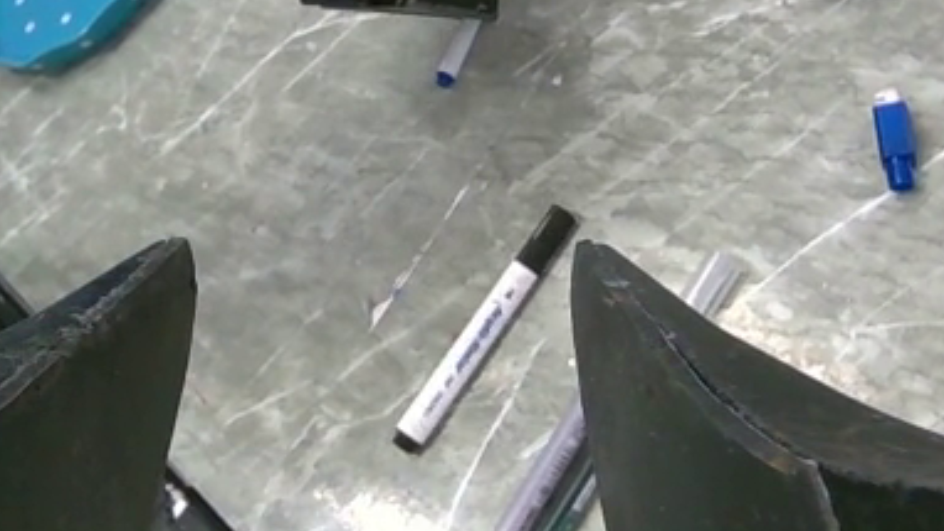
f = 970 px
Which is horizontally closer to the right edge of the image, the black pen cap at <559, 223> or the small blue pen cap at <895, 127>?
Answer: the small blue pen cap
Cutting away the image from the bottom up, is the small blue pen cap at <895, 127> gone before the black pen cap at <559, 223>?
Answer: no
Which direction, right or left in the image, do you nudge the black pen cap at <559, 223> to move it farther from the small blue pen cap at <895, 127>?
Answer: left
